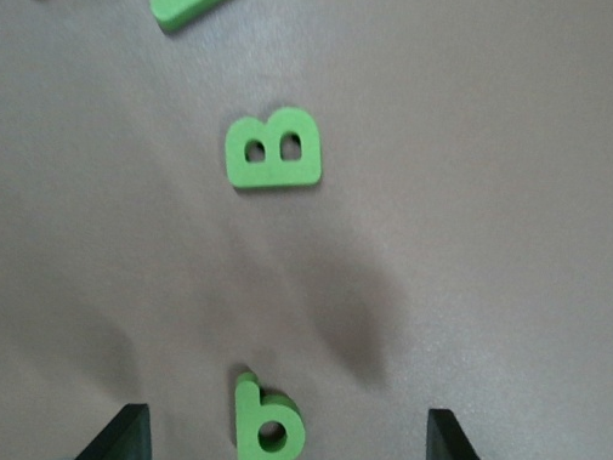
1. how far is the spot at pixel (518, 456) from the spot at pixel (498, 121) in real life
0.129 m
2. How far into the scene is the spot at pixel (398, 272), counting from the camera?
0.169 m
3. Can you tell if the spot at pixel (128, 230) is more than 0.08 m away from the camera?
yes
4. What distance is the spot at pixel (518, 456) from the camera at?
0.177 m
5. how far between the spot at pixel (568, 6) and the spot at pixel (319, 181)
0.107 m
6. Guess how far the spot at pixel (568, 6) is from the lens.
0.166 m
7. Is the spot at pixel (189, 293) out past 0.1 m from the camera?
yes
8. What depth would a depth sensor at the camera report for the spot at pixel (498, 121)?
0.167 m
